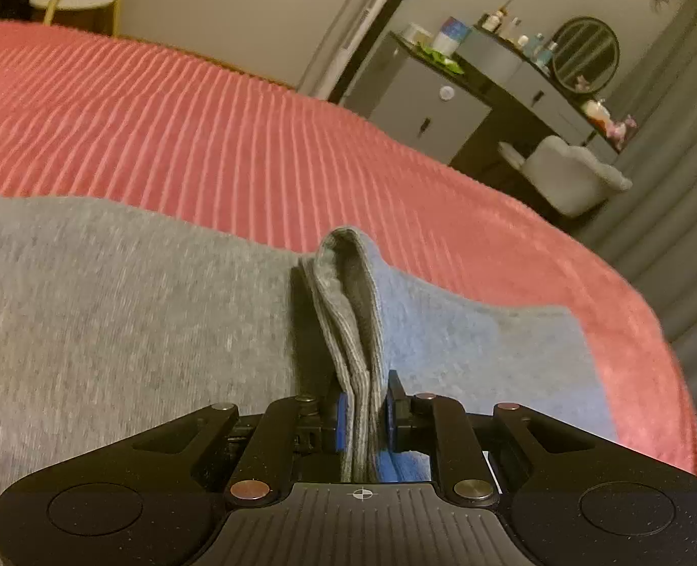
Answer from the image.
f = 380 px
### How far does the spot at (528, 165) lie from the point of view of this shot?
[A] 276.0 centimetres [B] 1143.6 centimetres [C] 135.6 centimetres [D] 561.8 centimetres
C

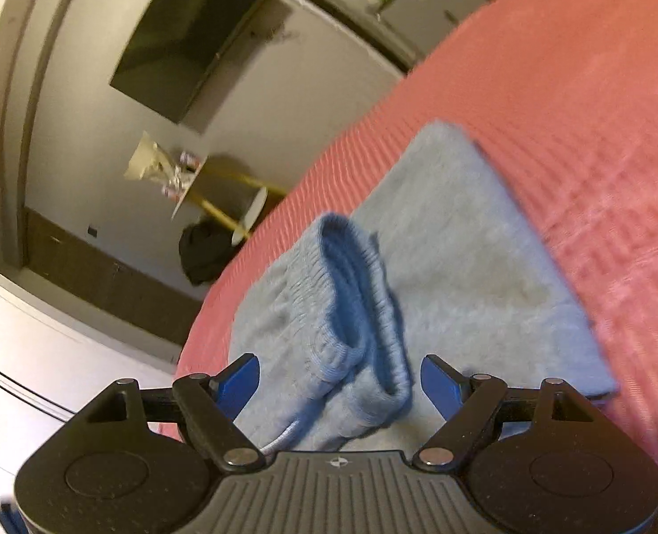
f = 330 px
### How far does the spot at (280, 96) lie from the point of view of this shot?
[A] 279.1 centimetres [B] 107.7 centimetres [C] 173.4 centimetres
C

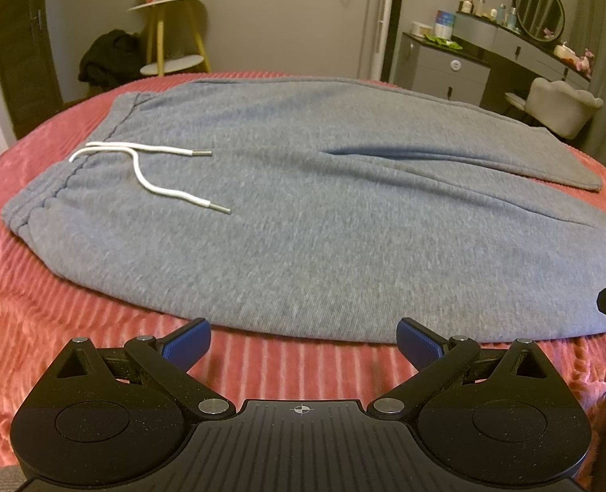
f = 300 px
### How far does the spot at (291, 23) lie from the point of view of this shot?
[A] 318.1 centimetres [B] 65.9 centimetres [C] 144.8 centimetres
C

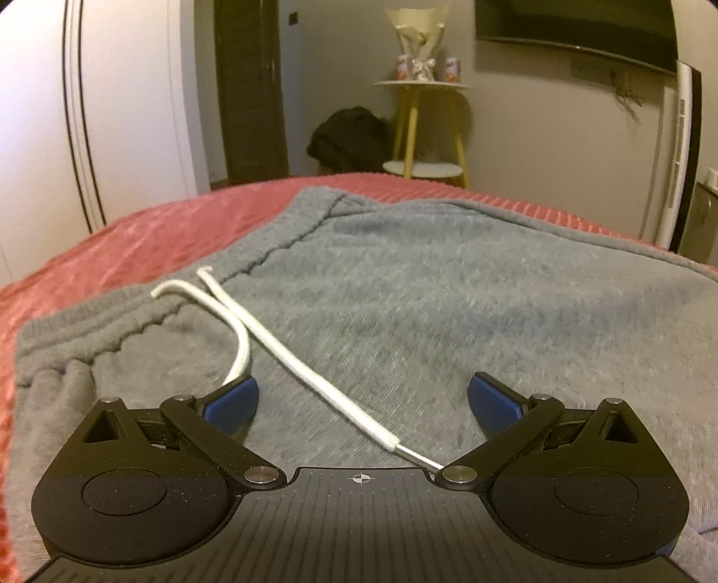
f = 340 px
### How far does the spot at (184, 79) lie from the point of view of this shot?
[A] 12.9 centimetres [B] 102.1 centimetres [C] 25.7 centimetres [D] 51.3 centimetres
B

